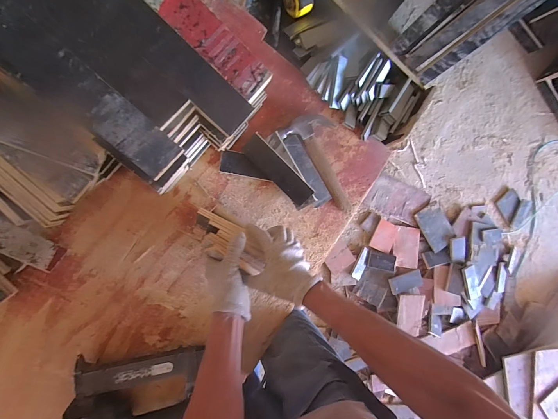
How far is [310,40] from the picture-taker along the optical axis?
0.570m

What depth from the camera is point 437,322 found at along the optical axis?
1410mm

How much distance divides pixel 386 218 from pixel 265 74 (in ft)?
3.733

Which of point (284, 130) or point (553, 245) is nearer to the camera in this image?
point (284, 130)

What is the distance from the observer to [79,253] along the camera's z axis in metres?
0.508

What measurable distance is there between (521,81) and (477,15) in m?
0.718

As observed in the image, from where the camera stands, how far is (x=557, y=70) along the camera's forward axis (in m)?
1.335

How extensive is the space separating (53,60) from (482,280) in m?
1.866

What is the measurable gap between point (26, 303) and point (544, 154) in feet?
7.452

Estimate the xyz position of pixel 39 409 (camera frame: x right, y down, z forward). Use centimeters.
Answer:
(-46.9, 39.1, 51.7)

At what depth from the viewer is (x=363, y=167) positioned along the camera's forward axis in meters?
0.628

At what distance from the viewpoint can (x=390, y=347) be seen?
349 millimetres

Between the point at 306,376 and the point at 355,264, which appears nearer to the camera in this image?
the point at 306,376

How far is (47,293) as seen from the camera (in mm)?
501

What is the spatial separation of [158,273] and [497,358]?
6.130 feet

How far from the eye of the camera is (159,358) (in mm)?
522

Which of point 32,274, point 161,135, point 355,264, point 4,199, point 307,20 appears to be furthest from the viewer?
point 355,264

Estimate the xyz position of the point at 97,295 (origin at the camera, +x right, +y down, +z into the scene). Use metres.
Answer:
(-0.357, 0.170, 0.521)

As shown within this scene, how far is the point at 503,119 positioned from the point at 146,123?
70.86 inches

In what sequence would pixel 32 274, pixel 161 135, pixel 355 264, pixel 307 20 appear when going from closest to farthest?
pixel 161 135 < pixel 32 274 < pixel 307 20 < pixel 355 264

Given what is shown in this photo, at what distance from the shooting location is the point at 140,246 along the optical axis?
53.1 cm

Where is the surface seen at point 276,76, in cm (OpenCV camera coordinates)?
(-0.6, -28.6, 56.8)
